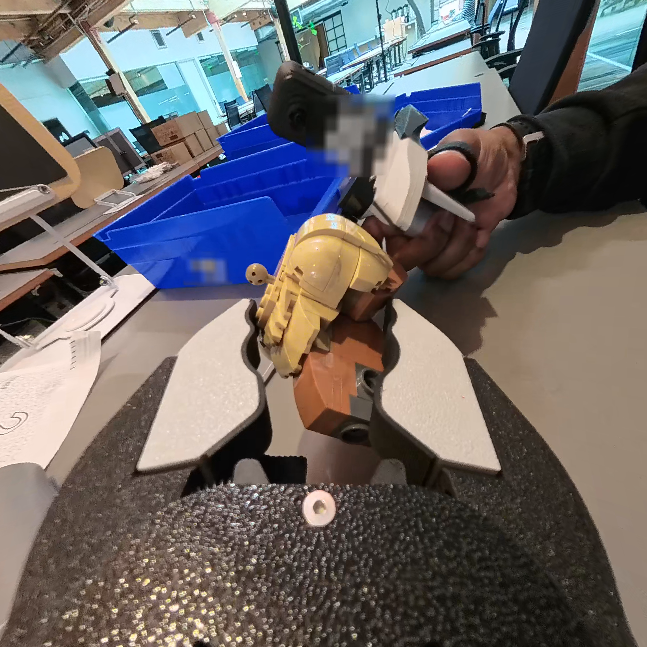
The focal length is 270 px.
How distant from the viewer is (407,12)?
4.237 m

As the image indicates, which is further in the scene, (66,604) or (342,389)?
(342,389)

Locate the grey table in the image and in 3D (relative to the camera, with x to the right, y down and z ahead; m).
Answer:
[542,314], at (0.158, -0.006, 0.196)

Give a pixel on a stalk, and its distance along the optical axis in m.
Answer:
(257, 274), 0.125 m

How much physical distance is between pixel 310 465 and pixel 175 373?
4.70 inches

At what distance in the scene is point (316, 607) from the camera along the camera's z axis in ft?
0.126

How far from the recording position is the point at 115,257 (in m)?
1.783

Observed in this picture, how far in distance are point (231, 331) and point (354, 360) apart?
48 mm

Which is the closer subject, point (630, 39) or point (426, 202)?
point (426, 202)

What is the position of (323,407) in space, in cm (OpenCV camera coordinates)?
(0.0, 2.6, 8.5)

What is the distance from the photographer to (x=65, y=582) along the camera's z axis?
0.142 ft

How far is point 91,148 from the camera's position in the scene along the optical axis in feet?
6.623

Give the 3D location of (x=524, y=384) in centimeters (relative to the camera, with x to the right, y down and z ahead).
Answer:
(12.3, 3.7, 16.6)

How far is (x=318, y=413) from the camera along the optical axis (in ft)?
0.284

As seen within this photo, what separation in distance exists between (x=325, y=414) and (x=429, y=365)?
0.120 ft

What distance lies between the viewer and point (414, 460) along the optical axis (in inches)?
2.55

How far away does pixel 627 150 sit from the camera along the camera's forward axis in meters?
0.213

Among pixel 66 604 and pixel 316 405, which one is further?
pixel 316 405

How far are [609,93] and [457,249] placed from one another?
17.2 cm
